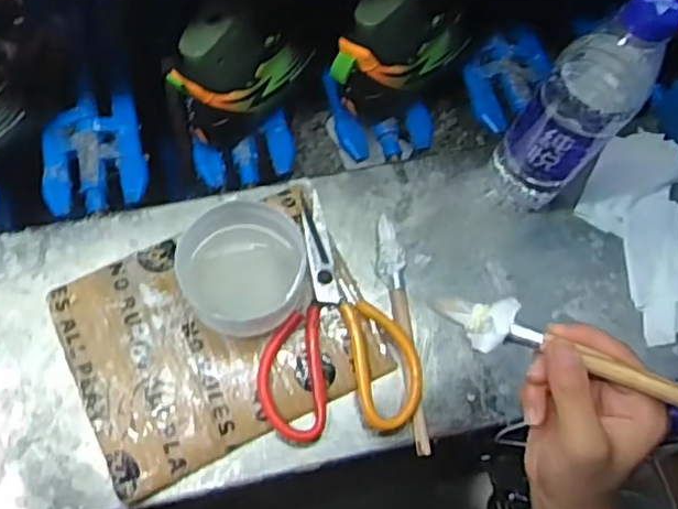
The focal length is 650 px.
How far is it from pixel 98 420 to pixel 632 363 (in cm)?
36.3

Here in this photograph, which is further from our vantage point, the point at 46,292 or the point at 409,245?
the point at 409,245

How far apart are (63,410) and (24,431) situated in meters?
0.032

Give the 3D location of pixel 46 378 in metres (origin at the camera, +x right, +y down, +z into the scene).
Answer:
(-0.232, 0.098, 0.498)

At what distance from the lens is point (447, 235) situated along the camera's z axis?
1.935 feet

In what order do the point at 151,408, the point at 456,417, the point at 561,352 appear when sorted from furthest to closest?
the point at 456,417
the point at 151,408
the point at 561,352

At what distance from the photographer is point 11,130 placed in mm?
568

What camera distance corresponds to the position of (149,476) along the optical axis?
1.570 feet

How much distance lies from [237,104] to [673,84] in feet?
1.382

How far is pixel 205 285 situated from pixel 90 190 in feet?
0.555

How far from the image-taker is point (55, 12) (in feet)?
2.145

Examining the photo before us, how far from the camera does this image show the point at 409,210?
0.593 meters

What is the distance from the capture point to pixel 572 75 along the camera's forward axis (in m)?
0.468

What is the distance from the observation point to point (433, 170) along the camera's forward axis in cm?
61.2

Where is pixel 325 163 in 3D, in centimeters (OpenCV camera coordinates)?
(-1.7, -10.3, 73.8)

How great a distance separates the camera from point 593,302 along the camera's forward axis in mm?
603

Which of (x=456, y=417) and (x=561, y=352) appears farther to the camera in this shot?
(x=456, y=417)

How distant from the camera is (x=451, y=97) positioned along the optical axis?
784 mm

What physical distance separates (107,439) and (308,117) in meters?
0.435

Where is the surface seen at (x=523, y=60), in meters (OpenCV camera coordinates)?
(0.195, -0.209, 0.719)

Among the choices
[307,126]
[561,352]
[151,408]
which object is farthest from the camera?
[307,126]

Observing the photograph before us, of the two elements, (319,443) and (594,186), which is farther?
(594,186)

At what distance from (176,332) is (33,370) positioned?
4.59 inches
